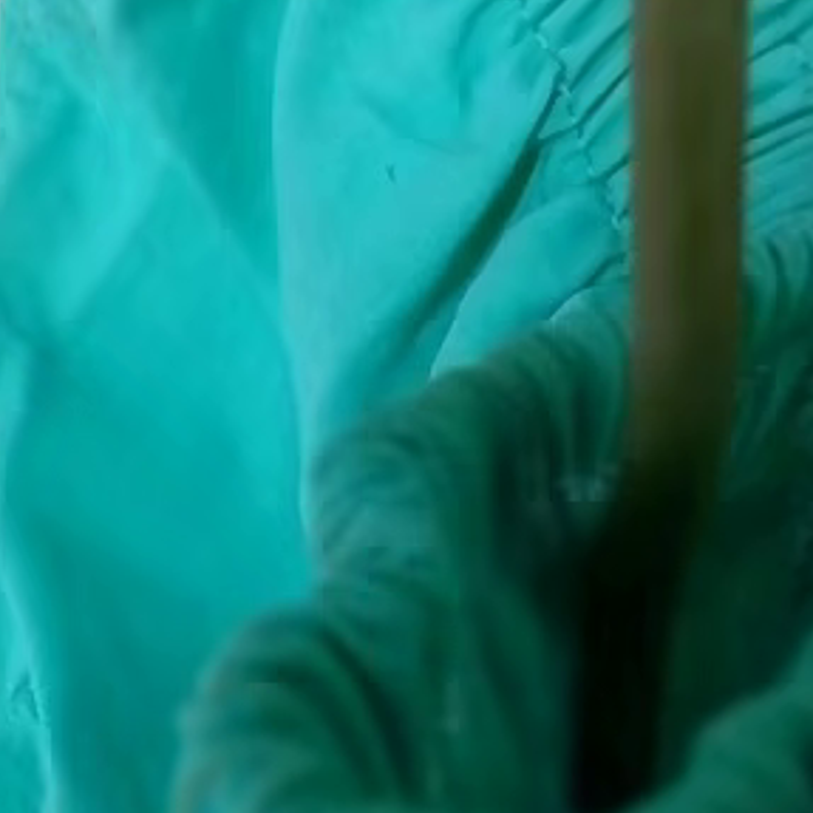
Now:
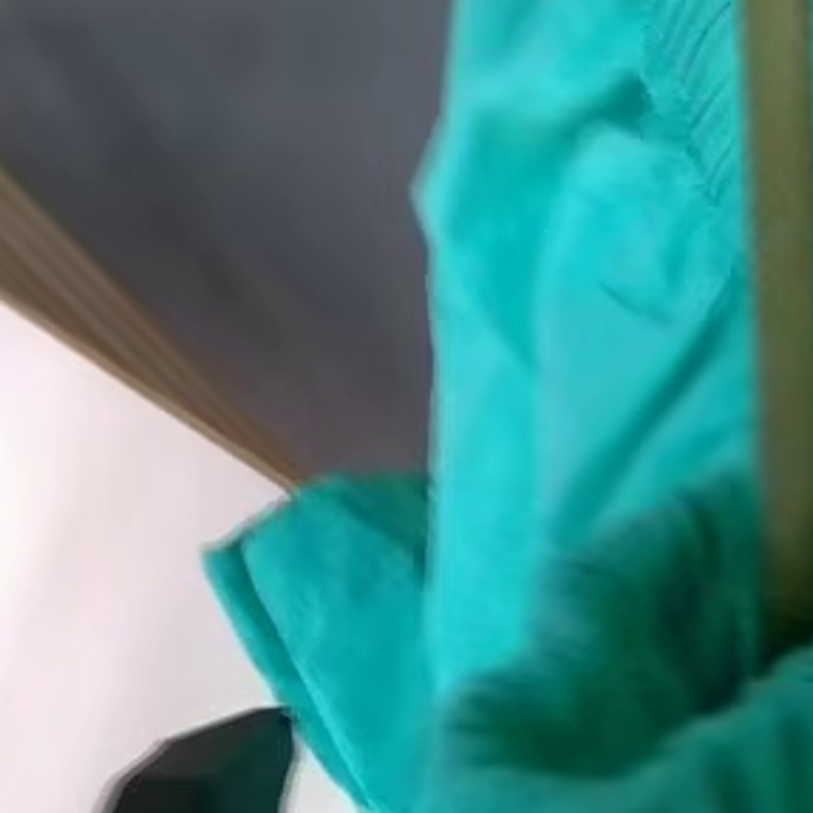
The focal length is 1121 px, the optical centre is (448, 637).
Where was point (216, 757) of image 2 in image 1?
on the gripper
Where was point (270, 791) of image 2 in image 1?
on the gripper
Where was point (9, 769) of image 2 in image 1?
out of view
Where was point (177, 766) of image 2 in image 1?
on the gripper
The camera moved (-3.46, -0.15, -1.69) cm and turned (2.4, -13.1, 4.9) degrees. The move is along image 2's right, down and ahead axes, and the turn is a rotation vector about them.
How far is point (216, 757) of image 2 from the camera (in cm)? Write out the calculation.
Same point in image 1: it moves with the camera, so can't triangulate
Depth by eye ≈ 8.6 cm
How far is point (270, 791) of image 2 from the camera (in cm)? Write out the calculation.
Same point in image 1: it moves with the camera, so can't triangulate
Depth by eye ≈ 9.2 cm
